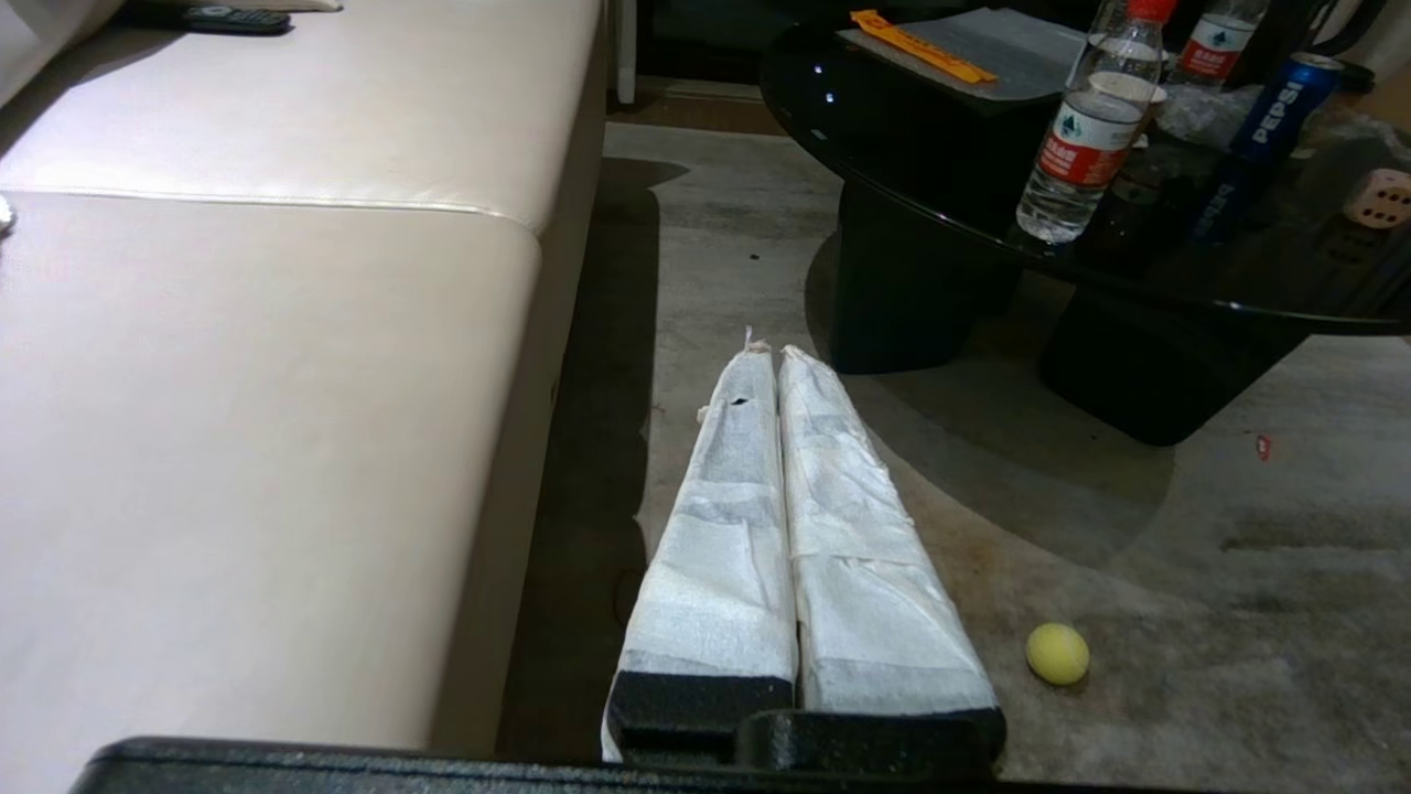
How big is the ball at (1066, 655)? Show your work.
Physical size ≈ 7.0 cm
Edge pixels: (1025, 655), (1090, 655)
Size in the image = 1090 - 1025 = 65 px
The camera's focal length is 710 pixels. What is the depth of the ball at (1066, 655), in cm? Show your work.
Distance from the camera = focal length × physical size / size in the image = 710 × 7.0 / 65 = 76.5 cm
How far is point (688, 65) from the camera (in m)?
2.059
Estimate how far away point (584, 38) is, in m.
0.982
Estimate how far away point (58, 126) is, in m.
0.677
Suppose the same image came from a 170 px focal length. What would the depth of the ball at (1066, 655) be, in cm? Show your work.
Distance from the camera = focal length × physical size / size in the image = 170 × 7.0 / 65 = 18.3 cm
